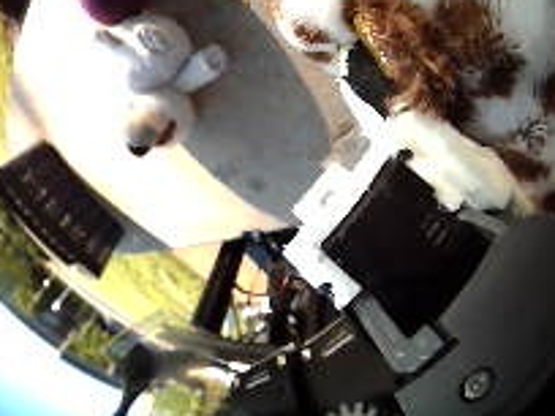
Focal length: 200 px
Which is farther away in this picture, the surface at (292, 50) or the surface at (156, 227)?
A: the surface at (292, 50)
B: the surface at (156, 227)
-> B
Between the surface at (199, 281) and the surface at (191, 178), which is further from where the shot was taken?
A: the surface at (199, 281)
B: the surface at (191, 178)
-> A
How far off is the surface at (292, 55) from whoever took this picture?
A: 15.3 centimetres
B: 29.9 centimetres
-> A
the depth at the surface at (240, 199)?
A: 7.9 centimetres
B: 15.4 centimetres
C: 30.0 centimetres
D: 58.3 centimetres
-> C
How far into the scene is the surface at (82, 145), counting from the camera?
A: 4.4 centimetres
B: 25.5 centimetres
C: 14.2 centimetres
D: 8.0 centimetres
-> B
